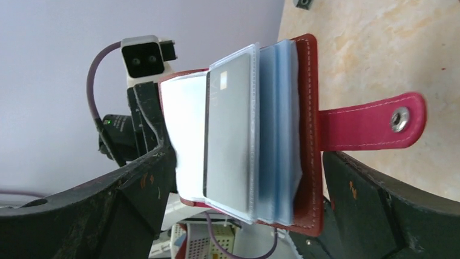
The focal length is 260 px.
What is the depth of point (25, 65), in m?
0.639
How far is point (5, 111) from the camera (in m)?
0.650
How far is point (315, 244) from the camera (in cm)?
40.7
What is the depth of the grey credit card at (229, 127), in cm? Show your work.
Physical span ≈ 8.2 cm
Edges: (227, 206), (232, 58)
Span in pixels = √((232 - 227)² + (206 - 58)²) = 148 px
Distance = focal length × physical span / span in pixels = 260 × 8.2 / 148 = 14.4 cm
